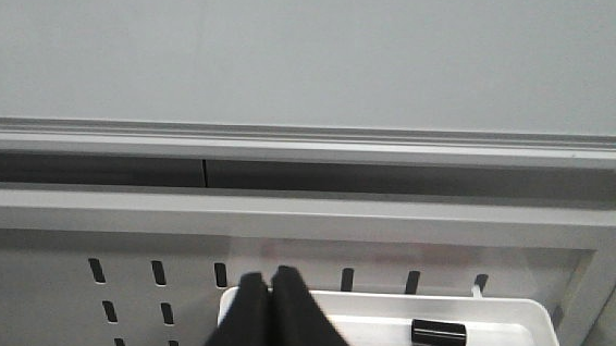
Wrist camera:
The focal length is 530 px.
Would the gripper have to move left or right to meet the small white tray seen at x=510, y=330?
Easy: right.
Point the gripper at the small white tray: going by the camera picture, up or down?
In the picture, down.
Does the TCP fall short of the small white tray after 90mm along its heading? Return a boolean.
true
